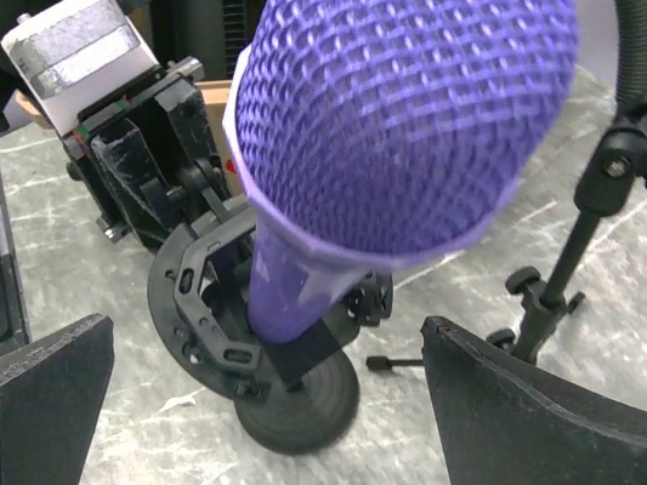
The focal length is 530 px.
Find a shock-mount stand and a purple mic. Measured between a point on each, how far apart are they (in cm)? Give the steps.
Shock-mount stand: pixel (191, 301), depth ≈ 21.6 cm
Purple mic: pixel (406, 69), depth ≈ 6.9 cm
Offset across the image ≈ 6.8 cm
Depth offset = 21.6 − 6.9 = 14.7 cm
Straight-line distance = √(offset across the image² + depth offset²) = √(6.8² + 14.7²) = 16.2 cm
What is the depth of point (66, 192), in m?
0.670
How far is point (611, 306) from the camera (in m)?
0.465
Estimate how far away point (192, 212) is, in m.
0.272
